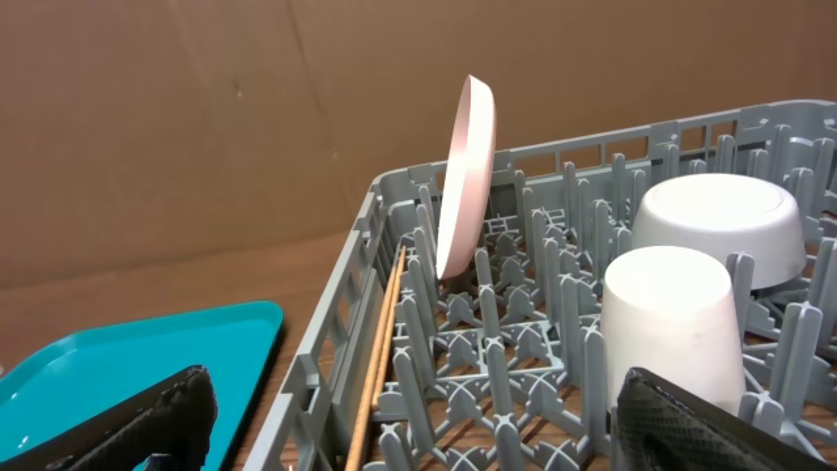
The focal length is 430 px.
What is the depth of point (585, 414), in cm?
25.1
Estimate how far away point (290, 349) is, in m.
0.41
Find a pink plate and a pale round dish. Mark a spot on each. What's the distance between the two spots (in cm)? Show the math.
Pink plate: at (468, 157), depth ≈ 30.2 cm
Pale round dish: at (716, 213), depth ≈ 29.8 cm
Gap in the image plane ≈ 17.9 cm
Depth gap = 30.2 - 29.8 = 0.4 cm
Distance = √(gap in the image plane² + depth gap²) = √(17.9² + 0.4²) = 17.9 cm
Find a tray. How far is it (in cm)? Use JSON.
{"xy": [106, 361], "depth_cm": 45.4}
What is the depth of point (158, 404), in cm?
7.6
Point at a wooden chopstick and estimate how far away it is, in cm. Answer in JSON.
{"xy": [364, 407], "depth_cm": 29.1}
